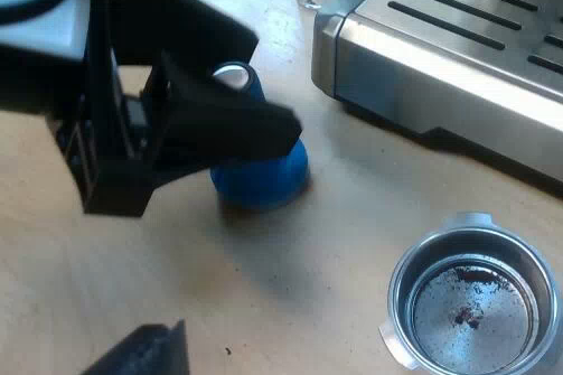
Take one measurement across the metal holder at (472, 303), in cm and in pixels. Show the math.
Actual span ≈ 5.2 cm
Opposite edges: (428, 371), (557, 295)
Span in pixels = √((557 - 428)² + (371 - 295)²) = 150 px
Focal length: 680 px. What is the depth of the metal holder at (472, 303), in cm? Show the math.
Depth = focal length · actual span / span in pixels = 680 · 5.2 / 150 = 23.6 cm
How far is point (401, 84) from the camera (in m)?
0.336
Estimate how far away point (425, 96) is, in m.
0.331
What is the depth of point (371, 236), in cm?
33.5
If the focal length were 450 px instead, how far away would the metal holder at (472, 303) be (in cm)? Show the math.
Depth = focal length · actual span / span in pixels = 450 · 5.2 / 150 = 15.6 cm
